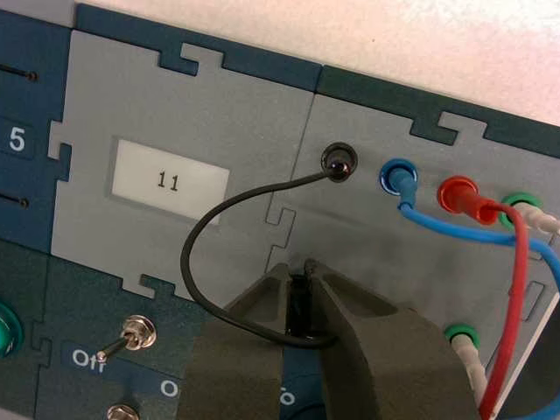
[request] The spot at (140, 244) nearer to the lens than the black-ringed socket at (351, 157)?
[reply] no
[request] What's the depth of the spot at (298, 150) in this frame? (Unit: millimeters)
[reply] About 145 millimeters.
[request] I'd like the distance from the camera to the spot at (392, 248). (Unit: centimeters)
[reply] Approximately 15.0 centimeters.
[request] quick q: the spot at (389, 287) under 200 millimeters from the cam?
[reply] yes
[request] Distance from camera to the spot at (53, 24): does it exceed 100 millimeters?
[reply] yes
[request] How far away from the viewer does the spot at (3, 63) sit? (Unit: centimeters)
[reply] The spot at (3, 63) sits about 15.2 centimeters away.
